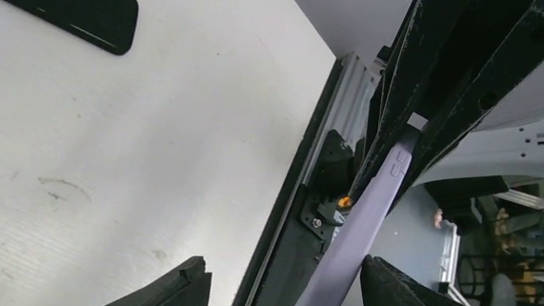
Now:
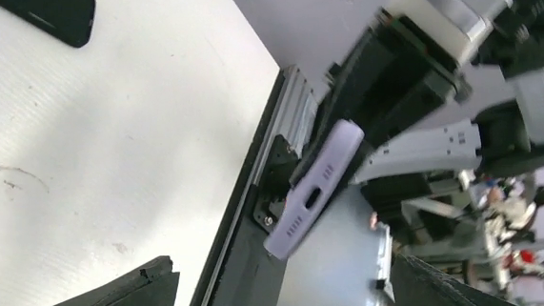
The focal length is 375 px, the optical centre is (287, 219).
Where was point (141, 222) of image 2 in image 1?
[181, 228]
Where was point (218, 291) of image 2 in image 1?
[260, 296]
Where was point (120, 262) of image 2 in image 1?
[159, 268]
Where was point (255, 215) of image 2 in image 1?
[303, 217]
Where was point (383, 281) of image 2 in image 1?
[447, 284]
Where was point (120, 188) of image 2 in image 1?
[160, 194]
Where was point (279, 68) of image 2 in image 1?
[335, 57]
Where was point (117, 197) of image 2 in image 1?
[157, 204]
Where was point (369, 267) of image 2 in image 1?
[431, 268]
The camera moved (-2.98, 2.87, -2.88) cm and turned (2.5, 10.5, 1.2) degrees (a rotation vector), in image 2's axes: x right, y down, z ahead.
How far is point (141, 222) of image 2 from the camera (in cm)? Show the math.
Same point in image 1: (181, 228)
Lens distortion: small
Corrected for the turn = (181, 228) rotated by (-2.5, -10.5, -1.2) degrees = (102, 249)
Shift in x = 102 - 141 = -39 px
Pixels from centre = 102 - 287 = -185 px
Depth = (focal length × move right - pixels from centre × move ahead) / shift = (375 × (-2.98) - (-185) × (-2.88)) / (-39) = (-1117.5 - 532.8) / (-39) = -1650.3 / (-39) = 42.3 cm
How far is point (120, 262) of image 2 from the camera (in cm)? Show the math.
Same point in image 1: (159, 268)
Lens distortion: small
Corrected for the turn = (159, 268) rotated by (-2.5, -10.5, -1.2) degrees = (76, 293)
Shift in x = 76 - 120 = -44 px
Pixels from centre = 76 - 287 = -211 px
Depth = (focal length × move right - pixels from centre × move ahead) / shift = (375 × (-2.98) - (-211) × (-2.88)) / (-44) = (-1117.5 - 607.68) / (-44) = -1725.18 / (-44) = 39.2 cm
